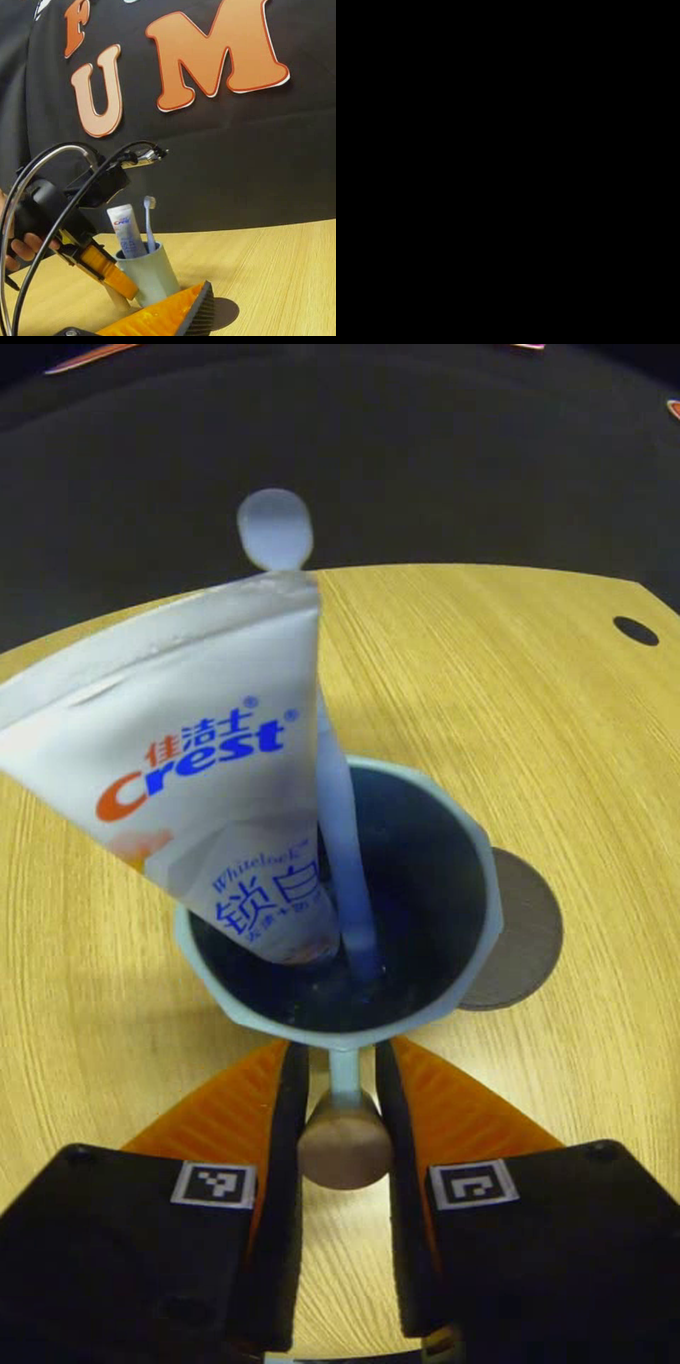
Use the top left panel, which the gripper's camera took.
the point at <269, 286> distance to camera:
38.5 cm.
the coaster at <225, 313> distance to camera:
35.3 cm.
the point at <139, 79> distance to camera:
79.7 cm.
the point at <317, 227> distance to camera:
54.8 cm.
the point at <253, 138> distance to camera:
62.4 cm.
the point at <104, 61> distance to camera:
87.8 cm.
